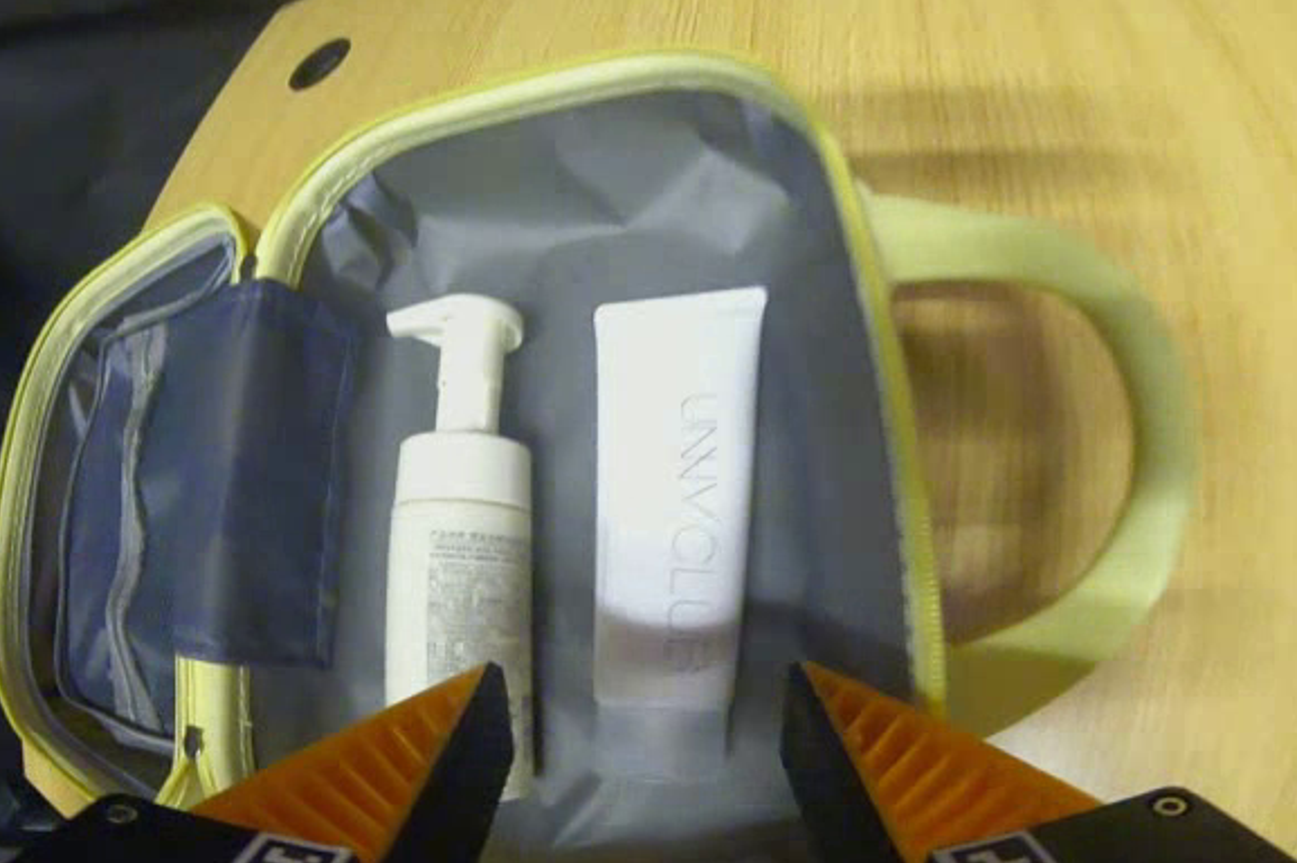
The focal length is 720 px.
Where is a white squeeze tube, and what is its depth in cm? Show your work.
Position in the image: (682, 531)
Opposite edges: (599, 533), (748, 534)
Span in pixels = sqrt((748 - 599)^2 + (534 - 533)^2) = 149 px
Actual span: about 4.5 cm
Distance from the camera = focal length * actual span / span in pixels = 720 * 4.5 / 149 = 21.7 cm
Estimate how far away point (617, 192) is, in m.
0.259
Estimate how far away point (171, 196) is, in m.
0.441
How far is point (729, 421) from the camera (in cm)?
21.3
